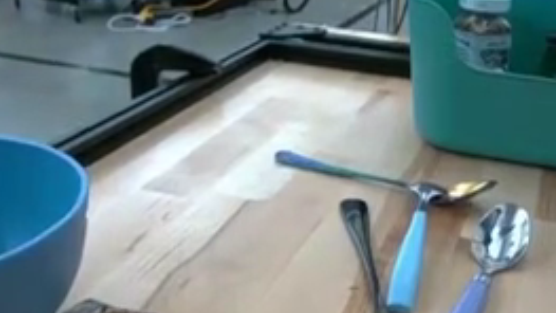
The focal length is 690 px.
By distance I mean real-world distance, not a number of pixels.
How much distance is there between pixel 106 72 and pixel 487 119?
3.61 metres

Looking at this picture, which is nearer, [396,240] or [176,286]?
[176,286]

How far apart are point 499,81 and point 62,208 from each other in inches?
11.69

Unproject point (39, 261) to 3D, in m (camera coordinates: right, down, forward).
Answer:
(-0.091, 0.042, 0.281)

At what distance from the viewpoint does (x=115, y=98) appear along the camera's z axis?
359.4 centimetres

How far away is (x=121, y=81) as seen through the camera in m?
3.83

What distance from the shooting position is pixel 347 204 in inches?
18.42

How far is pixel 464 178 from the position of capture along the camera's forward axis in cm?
50.9

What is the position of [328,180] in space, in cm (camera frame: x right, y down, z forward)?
(3.9, 1.8, 50.8)

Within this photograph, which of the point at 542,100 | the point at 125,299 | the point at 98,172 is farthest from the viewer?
the point at 98,172

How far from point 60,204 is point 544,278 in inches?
10.34

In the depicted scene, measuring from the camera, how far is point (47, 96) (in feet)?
11.79

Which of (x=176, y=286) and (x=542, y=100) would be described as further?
(x=542, y=100)

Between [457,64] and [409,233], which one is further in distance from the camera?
[457,64]

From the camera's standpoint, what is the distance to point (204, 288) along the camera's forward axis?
38.1 centimetres

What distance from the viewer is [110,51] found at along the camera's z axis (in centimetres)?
431.0

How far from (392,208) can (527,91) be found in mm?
126

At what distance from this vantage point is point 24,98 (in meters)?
3.56

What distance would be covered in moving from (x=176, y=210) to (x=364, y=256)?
136 millimetres

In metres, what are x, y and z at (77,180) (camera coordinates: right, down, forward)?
(-0.088, 0.012, 0.329)

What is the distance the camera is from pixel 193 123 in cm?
61.6

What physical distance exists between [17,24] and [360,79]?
14.607 ft

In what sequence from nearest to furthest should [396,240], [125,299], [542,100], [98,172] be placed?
[125,299], [396,240], [542,100], [98,172]
